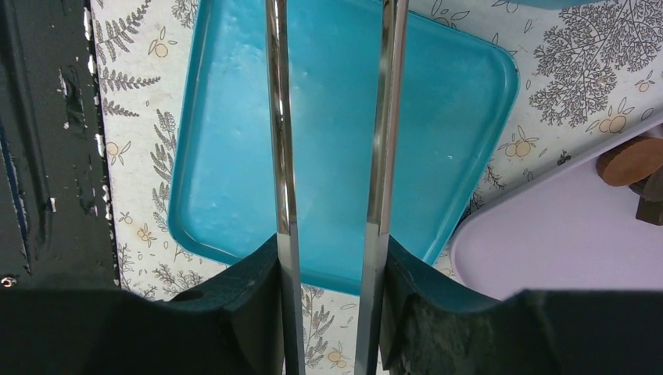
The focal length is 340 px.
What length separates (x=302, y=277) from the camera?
25.1cm

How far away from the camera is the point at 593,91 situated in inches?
8.10

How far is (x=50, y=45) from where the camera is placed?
19.3 cm

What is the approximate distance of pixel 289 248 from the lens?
0.338 feet

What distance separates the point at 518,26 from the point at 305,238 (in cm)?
18.6

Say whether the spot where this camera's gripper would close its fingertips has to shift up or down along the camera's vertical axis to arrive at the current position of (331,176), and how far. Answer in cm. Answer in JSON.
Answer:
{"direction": "up", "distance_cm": 2.8}

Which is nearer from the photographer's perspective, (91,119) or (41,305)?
(41,305)

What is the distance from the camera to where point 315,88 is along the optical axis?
20.1 cm

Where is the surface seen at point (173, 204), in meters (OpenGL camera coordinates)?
(-0.108, -0.009, -0.227)

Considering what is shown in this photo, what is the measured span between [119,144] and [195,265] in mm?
99

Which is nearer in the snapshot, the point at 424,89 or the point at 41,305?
the point at 41,305

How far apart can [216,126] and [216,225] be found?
70 millimetres

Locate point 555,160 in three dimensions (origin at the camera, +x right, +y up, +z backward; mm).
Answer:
(147, 21, -223)

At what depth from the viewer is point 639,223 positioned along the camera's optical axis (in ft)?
0.776

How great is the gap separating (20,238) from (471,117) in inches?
12.57

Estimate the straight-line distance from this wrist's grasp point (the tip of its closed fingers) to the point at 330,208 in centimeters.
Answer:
8.2

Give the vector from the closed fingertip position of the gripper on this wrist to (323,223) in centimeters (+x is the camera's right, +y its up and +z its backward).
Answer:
(-0.7, -0.4, -8.6)

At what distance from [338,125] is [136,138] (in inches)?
5.10

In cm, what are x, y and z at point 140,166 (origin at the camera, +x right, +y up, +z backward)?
(-12.9, 1.6, -22.2)

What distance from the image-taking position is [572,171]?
0.726ft

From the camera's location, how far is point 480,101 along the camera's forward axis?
8.06 inches

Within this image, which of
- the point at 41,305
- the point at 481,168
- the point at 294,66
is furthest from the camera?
the point at 481,168

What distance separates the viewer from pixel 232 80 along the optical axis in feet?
0.656

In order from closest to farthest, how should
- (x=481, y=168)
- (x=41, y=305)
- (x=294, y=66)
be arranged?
(x=41, y=305), (x=294, y=66), (x=481, y=168)

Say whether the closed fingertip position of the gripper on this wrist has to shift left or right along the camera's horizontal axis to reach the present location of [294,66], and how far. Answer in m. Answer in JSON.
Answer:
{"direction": "left", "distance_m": 0.023}

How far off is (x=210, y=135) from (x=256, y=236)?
7.6 centimetres

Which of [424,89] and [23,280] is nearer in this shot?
[424,89]
